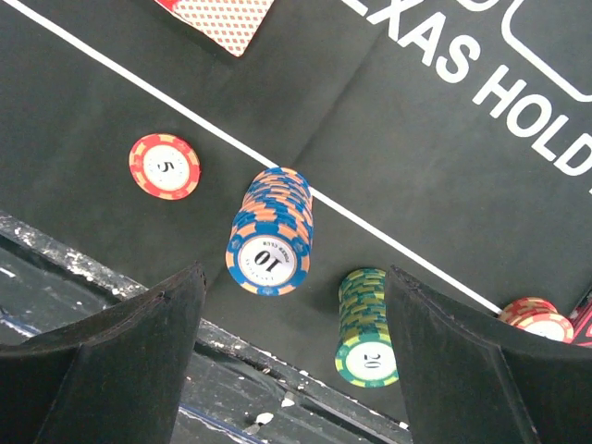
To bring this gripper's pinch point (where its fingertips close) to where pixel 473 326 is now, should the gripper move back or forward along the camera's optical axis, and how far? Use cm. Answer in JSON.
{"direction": "back", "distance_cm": 6.5}

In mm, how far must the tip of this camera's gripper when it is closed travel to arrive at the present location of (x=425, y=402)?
68

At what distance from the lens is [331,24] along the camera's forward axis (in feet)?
0.612

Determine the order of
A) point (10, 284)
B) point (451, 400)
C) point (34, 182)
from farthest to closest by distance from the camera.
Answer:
1. point (10, 284)
2. point (34, 182)
3. point (451, 400)

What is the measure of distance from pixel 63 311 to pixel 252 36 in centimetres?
25.2

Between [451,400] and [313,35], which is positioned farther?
[313,35]

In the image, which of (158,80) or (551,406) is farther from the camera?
(158,80)

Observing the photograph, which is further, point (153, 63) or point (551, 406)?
point (153, 63)

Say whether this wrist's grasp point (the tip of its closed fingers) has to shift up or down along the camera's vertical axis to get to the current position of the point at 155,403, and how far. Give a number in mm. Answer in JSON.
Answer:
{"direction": "down", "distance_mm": 29}

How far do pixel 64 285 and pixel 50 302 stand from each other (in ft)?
0.074

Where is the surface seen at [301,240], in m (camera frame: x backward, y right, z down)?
(-0.168, 0.002, 0.007)

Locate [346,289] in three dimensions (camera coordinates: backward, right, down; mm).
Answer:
(-240, 33, 42)

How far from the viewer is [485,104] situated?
19.9 cm

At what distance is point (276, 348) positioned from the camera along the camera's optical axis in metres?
0.284

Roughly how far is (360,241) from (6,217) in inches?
9.82

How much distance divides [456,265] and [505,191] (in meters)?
0.056

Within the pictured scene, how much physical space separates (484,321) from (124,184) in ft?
0.717

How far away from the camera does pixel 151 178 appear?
0.718 feet

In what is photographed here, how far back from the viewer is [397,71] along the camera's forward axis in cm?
19.4

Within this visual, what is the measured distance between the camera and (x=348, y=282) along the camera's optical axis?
0.794 feet

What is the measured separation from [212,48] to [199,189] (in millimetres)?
82

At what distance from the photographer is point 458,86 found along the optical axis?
0.196m

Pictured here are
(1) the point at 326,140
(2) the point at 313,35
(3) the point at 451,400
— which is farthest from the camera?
(1) the point at 326,140

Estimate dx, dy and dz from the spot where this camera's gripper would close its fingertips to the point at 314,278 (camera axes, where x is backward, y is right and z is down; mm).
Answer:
(-105, 14, 17)

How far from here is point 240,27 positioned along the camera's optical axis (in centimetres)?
17.2

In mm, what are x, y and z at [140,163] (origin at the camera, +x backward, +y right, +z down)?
(-215, -93, -37)

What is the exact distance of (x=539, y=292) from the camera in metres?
0.248
